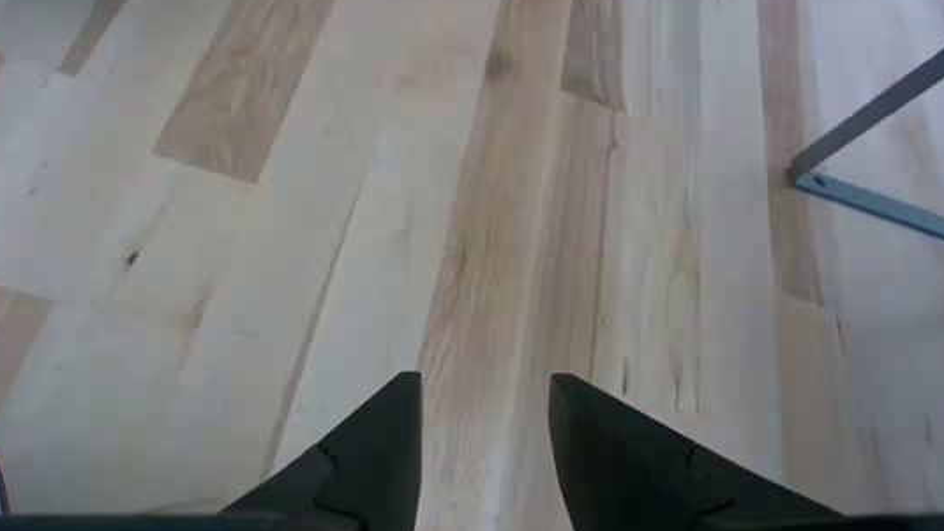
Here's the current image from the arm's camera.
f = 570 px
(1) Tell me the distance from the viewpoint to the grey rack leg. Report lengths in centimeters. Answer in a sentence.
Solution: The distance between the lens and the grey rack leg is 34.1 cm.
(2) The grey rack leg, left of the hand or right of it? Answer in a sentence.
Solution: Relative to the gripper, the grey rack leg is on the right.
